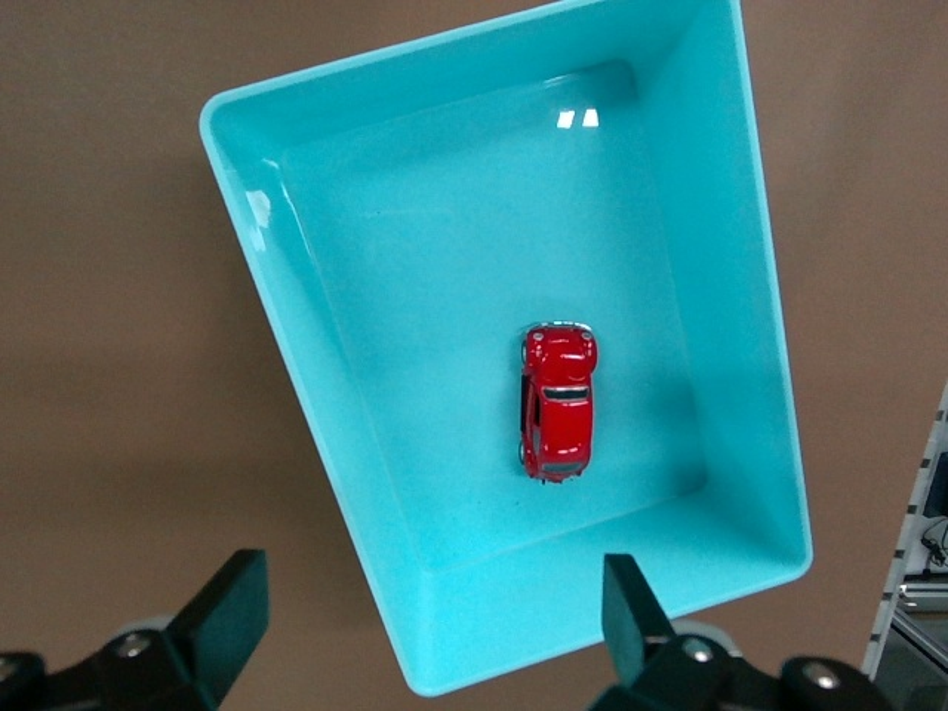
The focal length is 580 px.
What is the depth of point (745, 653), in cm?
46.3
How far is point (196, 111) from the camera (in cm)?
32.2
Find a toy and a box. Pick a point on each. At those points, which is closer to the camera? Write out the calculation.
Toy: pixel (559, 400), depth ≈ 35.4 cm
Box: pixel (741, 296), depth ≈ 30.6 cm
Depths: 30.6 < 35.4
Closer to the camera: box
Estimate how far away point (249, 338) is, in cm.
35.5
